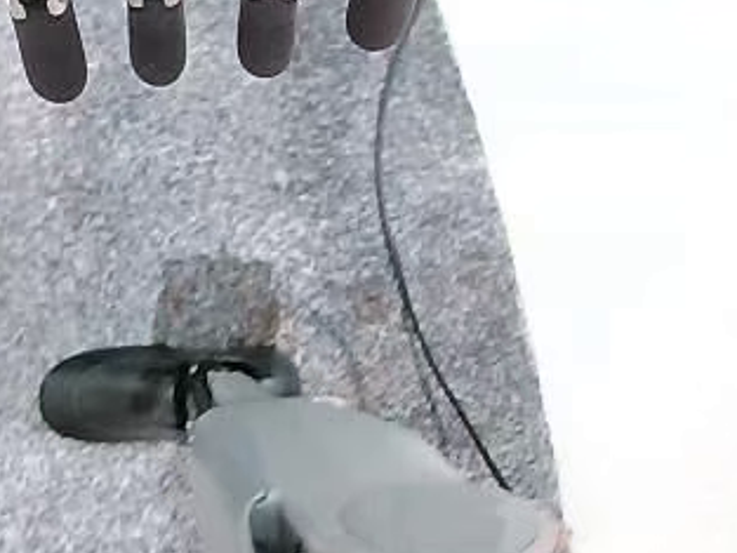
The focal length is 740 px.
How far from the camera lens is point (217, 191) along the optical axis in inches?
23.49

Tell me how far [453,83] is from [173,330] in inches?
12.78

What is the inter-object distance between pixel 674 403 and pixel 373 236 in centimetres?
29.4

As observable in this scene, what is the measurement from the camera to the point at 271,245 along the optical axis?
60.5 centimetres

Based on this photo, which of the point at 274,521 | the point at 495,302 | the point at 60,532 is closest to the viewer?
the point at 274,521

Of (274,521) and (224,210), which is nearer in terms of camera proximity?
(274,521)

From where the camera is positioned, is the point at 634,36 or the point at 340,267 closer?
the point at 340,267

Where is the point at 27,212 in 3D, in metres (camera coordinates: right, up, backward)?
(-0.266, 0.049, -0.545)

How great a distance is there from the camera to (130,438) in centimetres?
54.0

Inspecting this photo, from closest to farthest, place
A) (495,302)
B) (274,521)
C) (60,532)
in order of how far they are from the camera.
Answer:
1. (274,521)
2. (60,532)
3. (495,302)

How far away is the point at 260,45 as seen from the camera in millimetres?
187

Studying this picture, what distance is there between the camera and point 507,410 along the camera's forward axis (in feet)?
2.13

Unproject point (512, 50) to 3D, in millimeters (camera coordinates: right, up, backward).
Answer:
(127, 206, -712)

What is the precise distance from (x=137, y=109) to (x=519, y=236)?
34.1 cm

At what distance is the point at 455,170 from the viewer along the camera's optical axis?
661 mm

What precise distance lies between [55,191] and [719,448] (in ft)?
1.96

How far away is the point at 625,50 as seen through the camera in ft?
2.45

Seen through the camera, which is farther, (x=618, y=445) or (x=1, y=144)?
(x=618, y=445)

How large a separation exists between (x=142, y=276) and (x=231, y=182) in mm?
108

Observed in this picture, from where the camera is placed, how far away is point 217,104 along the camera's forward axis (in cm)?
60.5

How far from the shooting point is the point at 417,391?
0.63 m

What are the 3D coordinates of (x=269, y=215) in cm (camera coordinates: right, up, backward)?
(-8.0, 5.0, -60.8)

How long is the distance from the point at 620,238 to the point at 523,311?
115 mm
